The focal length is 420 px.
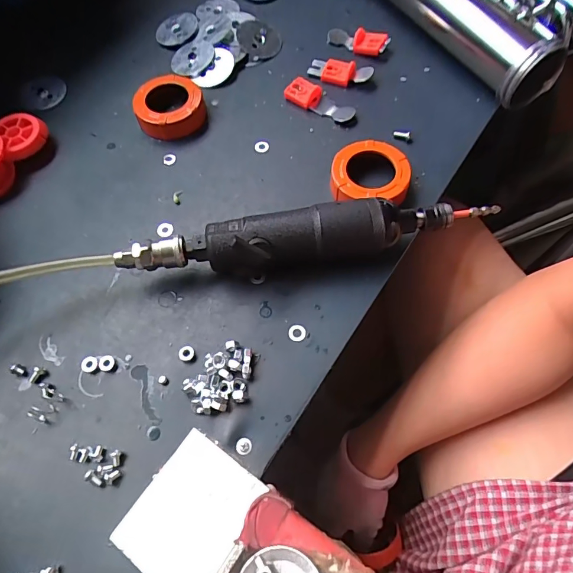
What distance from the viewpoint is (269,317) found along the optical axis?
0.299m

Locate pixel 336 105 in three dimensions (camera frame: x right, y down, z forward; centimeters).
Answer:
(4.6, -16.7, 38.4)

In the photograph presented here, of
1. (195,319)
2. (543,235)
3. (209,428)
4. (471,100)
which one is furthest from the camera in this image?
(543,235)

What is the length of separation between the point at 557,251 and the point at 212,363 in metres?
0.607

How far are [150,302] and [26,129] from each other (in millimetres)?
204

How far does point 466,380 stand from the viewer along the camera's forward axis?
0.351m

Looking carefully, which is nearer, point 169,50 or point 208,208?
point 208,208

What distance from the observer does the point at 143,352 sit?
29.1 centimetres

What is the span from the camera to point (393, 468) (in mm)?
373

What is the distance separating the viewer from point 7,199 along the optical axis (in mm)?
354

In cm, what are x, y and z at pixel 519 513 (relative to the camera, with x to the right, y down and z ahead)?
(19.1, 18.5, 34.1)

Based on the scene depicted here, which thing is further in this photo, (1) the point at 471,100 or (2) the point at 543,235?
(2) the point at 543,235

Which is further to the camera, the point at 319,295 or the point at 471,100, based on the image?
the point at 471,100

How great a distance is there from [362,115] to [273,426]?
279 mm

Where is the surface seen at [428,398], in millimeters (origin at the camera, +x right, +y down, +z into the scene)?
(124, 98, 365)

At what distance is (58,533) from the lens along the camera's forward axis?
0.792ft

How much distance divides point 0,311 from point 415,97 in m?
0.391

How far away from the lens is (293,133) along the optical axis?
378mm

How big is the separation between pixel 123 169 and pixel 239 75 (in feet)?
0.491

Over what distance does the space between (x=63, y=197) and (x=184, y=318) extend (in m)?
0.164

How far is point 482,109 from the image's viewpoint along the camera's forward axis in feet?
1.243

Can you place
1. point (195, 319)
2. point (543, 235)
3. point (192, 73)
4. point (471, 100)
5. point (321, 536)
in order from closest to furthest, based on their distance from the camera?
point (321, 536) < point (195, 319) < point (471, 100) < point (192, 73) < point (543, 235)

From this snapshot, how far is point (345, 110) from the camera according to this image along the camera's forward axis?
37.8cm
